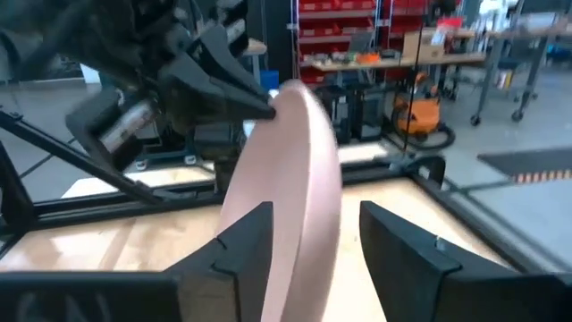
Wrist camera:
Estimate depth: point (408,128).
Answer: 267 centimeters.
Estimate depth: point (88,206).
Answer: 53 centimeters.
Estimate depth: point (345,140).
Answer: 281 centimeters.
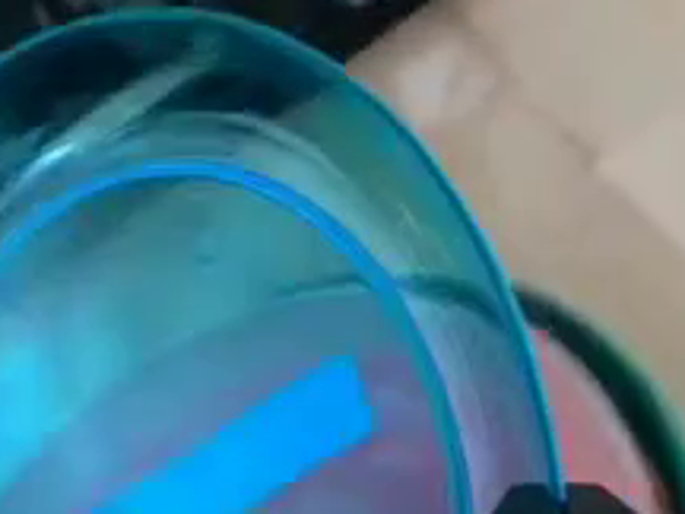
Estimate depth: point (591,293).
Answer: 32 centimeters.
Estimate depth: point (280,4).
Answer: 54 centimeters.
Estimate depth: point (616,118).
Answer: 38 centimeters.
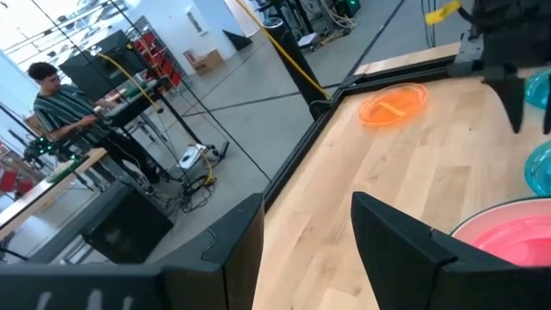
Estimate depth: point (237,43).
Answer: 611 centimeters.
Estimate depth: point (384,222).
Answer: 8 centimeters.
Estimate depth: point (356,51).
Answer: 341 centimeters.
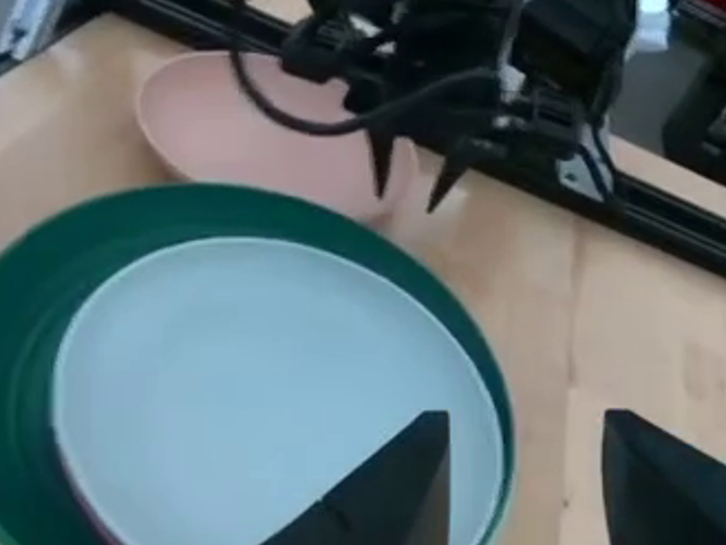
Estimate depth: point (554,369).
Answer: 44 centimeters.
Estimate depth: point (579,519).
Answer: 36 centimeters.
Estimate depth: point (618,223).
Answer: 59 centimeters.
